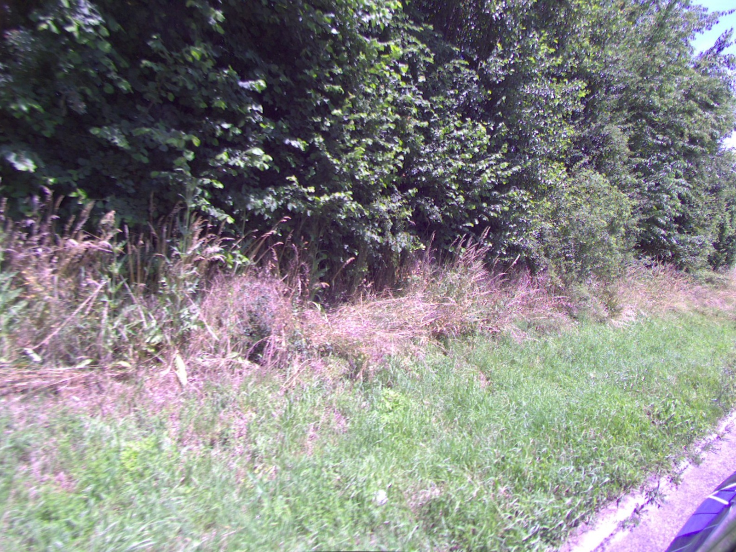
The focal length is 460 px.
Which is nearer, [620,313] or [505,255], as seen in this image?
[505,255]

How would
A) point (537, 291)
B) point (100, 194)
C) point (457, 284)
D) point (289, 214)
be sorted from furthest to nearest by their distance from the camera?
1. point (537, 291)
2. point (457, 284)
3. point (289, 214)
4. point (100, 194)

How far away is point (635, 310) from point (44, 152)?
1259 centimetres

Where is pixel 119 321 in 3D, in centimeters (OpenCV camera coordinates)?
(-216, 38, 391)

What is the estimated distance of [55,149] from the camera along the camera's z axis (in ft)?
13.6

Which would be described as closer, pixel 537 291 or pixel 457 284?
pixel 457 284

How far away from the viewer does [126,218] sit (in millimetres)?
4142

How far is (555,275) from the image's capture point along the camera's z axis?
8797 mm

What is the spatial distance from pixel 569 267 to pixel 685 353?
2907 millimetres

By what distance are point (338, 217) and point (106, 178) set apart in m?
2.54

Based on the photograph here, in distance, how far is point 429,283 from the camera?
723cm

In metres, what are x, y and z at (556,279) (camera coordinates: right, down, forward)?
(3.84, 0.07, 9.42)

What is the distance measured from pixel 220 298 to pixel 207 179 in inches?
47.1

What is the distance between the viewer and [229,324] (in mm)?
4490

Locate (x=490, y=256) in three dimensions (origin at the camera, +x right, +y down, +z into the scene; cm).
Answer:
(222, -34, 836)

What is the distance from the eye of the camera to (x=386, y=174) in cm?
679

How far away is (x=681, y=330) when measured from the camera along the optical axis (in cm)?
1039

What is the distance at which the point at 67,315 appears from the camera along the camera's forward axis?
11.6ft

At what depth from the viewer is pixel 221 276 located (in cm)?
494

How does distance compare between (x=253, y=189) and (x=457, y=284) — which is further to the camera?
(x=457, y=284)

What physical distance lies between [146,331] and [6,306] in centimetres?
103

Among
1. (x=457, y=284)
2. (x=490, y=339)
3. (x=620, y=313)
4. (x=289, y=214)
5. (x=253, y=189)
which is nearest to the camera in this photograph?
(x=253, y=189)

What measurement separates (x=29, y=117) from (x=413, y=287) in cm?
502
